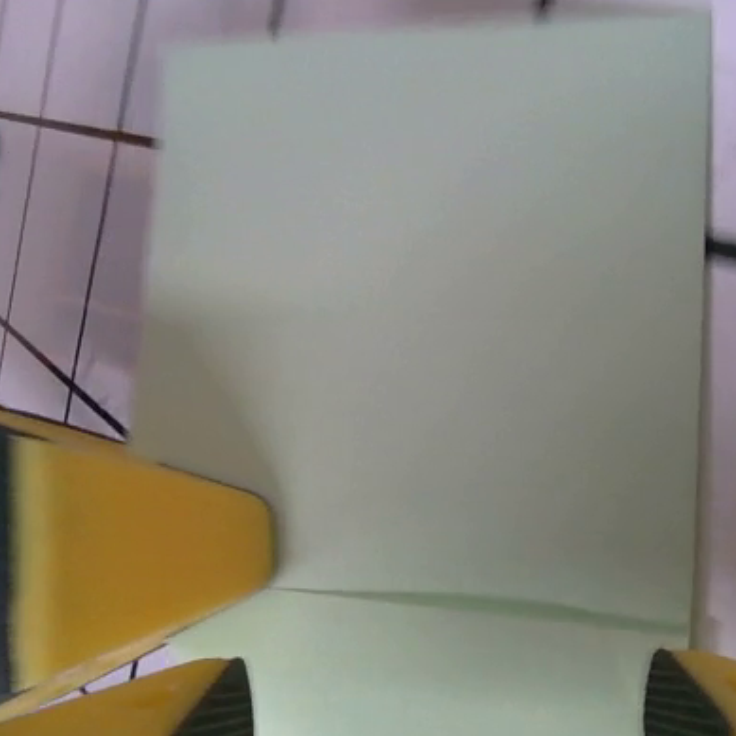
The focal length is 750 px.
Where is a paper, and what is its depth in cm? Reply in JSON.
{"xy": [426, 269], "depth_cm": 12.7}
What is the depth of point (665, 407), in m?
0.116
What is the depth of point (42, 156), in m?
0.350
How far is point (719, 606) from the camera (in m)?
0.111
